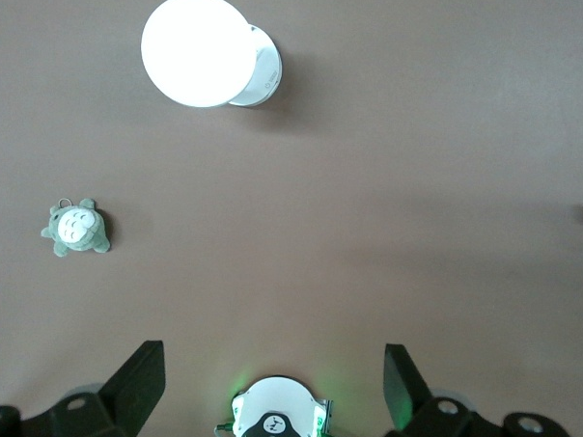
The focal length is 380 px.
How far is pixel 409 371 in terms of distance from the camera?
12.5 cm

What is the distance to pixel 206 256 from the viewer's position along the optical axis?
26.84 inches

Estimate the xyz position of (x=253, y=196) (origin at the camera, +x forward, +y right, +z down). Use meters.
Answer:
(0.648, -0.066, -0.038)

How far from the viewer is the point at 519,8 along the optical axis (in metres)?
0.55

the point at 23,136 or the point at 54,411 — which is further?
the point at 23,136

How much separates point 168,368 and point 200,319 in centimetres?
13.3

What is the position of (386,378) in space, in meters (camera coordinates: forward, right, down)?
(0.144, 0.037, 0.063)

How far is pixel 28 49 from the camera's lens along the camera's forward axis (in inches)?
24.41

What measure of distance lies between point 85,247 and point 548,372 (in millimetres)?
869

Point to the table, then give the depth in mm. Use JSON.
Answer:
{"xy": [274, 360], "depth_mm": 723}

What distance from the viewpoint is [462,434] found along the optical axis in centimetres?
9.3

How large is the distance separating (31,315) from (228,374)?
40.8 centimetres

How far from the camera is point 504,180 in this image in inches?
23.93

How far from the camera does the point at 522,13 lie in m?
0.55

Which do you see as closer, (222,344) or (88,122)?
(88,122)

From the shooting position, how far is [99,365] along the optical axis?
0.76m

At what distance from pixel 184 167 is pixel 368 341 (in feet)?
1.51

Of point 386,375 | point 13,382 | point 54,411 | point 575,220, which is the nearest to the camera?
point 54,411
